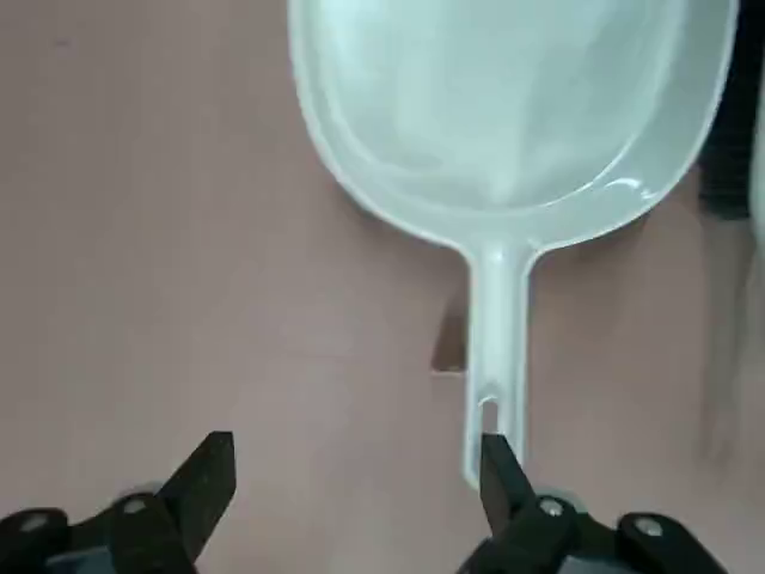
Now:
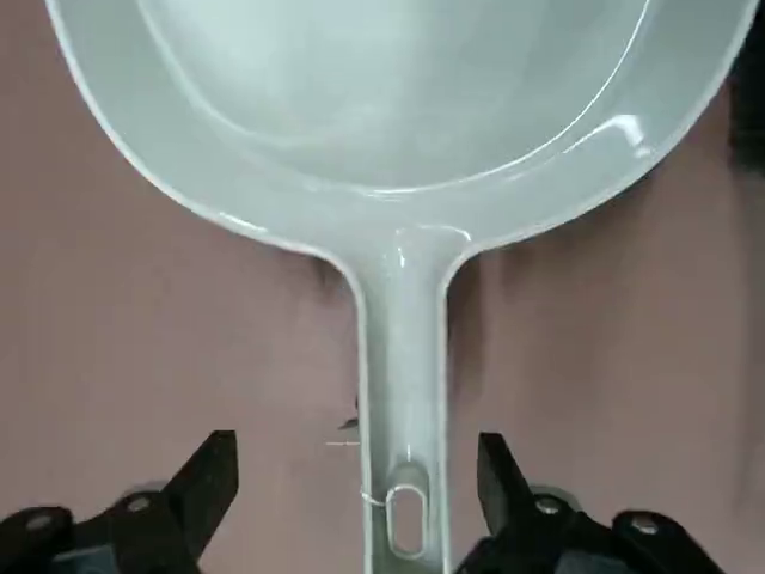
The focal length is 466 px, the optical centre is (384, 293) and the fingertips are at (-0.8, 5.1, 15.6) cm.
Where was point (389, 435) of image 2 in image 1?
[483, 364]
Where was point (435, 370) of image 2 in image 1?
[519, 324]
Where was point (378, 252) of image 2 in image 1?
[481, 251]
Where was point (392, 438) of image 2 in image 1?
[485, 366]
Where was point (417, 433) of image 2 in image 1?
[502, 365]
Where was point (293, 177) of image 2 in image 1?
[419, 200]
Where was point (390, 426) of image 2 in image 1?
[484, 359]
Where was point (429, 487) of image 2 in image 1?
[506, 400]
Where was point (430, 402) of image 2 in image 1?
[513, 346]
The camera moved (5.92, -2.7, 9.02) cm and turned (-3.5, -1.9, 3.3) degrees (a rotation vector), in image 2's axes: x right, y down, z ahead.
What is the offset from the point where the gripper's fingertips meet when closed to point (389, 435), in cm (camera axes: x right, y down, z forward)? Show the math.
Same point in image 1: (483, 364)
Lens distortion: small
With the camera's turn undone = (483, 364) rotated by (3.5, 1.9, -3.3) degrees = (502, 329)
Parallax in x = 502 − 389 = 113 px
Pixels from centre = 502 − 384 = 118 px
Depth = (focal length × move right − pixels from centre × move ahead) ÷ parallax = (466 × 5.92 − 118 × 9.02) ÷ 113 = (2758.72 − 1064.36) ÷ 113 = 1694.36 ÷ 113 = 15.0 cm
Right of the camera = (x − centre x) × depth ÷ focal length = (389 − 384) × 15.0 ÷ 466 = 0.2 cm
Down from the camera = (y − centre y) × depth ÷ focal length = (435 − 293) × 15.0 ÷ 466 = 4.6 cm
Offset = (right, down, depth) − fingertips = (0.2, 4.6, 15.0) − (-0.8, 5.1, 15.6) = (1.0, -0.5, -0.6) cm
Between the fingers? yes
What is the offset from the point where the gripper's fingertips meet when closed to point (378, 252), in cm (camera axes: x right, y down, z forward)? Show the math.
Same point in image 1: (481, 251)
Lens distortion: small
With the camera's turn undone = (481, 251) rotated by (3.5, 1.9, -3.3) degrees = (495, 216)
Parallax in x = 495 − 378 = 117 px
Pixels from centre = 495 − 384 = 111 px
Depth = (focal length × move right − pixels from centre × move ahead) ÷ parallax = (466 × 5.92 − 111 × 9.02) ÷ 117 = (2758.72 − 1001.22) ÷ 117 = 1757.5 ÷ 117 = 15.0 cm
Right of the camera = (x − centre x) × depth ÷ focal length = (378 − 384) × 15.0 ÷ 466 = -0.2 cm
Down from the camera = (y − centre y) × depth ÷ focal length = (252 − 293) × 15.0 ÷ 466 = -1.3 cm
Offset = (right, down, depth) − fingertips = (-0.2, -1.3, 15.0) − (-0.8, 5.1, 15.6) = (0.6, -6.4, -0.6) cm
Between the fingers? no
